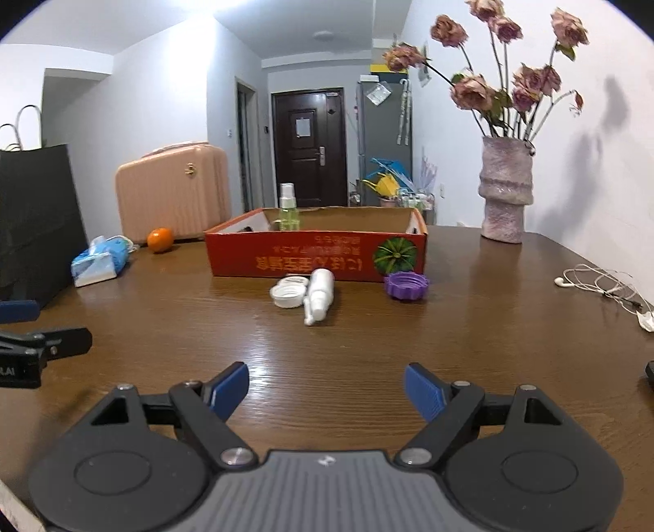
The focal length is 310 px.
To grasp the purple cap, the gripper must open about 5 centimetres.
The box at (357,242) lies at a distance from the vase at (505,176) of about 41 centimetres.
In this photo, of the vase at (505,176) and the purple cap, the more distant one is the vase.
